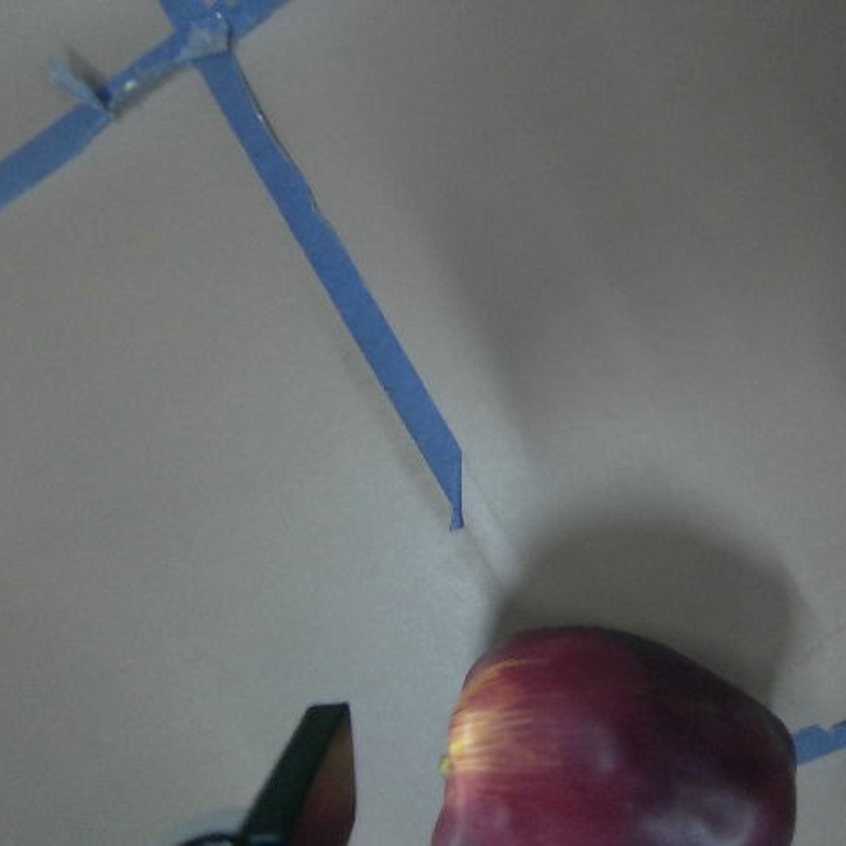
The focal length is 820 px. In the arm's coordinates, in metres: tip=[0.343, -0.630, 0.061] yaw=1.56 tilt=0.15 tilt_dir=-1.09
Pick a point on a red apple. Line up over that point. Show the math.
Red apple: pixel (593, 739)
Spot straight below the gripper: (605, 637)
Error right in the image ≈ -0.001 m
Error up in the image ≈ -0.010 m
Image right, in the arm's axes = (cos(yaw), sin(yaw)) = (cos(1.56), sin(1.56)) = (0.011, 1.000)
Image up, in the arm's axes = (-sin(yaw), cos(yaw)) = (-1.000, 0.011)
Move = error right × image right + error up × image up = -0.001 × (0.011, 1.000) + (-0.010) × (-1.000, 0.011) = (0.010, -0.001) m
Target = tip + move = (0.343, -0.630) + (0.010, -0.001) = (0.353, -0.631) m
Distance to move = √(0.010² + (-0.001)²) = 0.010 m
Lined up before moving (within 0.02 m)? 0.010 < 0.02, so yes
